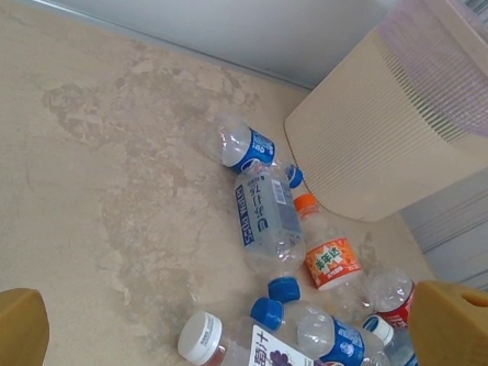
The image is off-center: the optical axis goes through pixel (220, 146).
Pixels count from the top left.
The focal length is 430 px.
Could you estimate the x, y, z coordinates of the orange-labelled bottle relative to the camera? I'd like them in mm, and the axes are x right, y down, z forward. (128, 135, 499)
